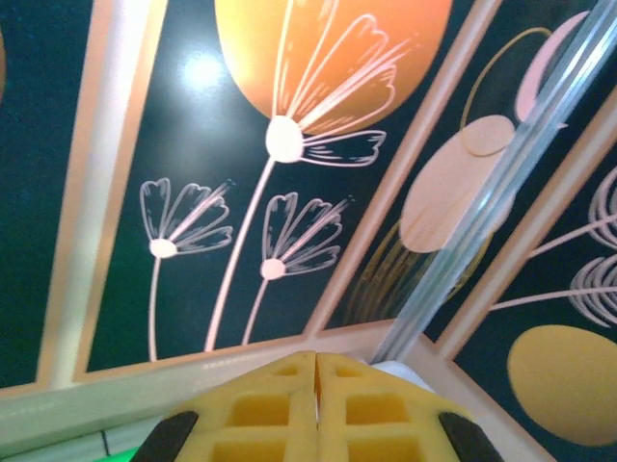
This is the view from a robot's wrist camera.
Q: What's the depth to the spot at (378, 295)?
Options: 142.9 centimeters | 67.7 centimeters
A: 67.7 centimeters
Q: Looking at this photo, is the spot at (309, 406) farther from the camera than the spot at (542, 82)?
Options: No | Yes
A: No
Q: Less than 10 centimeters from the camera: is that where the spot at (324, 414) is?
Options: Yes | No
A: Yes
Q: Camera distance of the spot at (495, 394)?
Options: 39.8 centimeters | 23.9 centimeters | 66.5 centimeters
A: 66.5 centimeters
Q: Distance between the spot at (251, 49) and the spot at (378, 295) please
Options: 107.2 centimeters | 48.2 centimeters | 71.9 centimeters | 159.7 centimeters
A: 48.2 centimeters
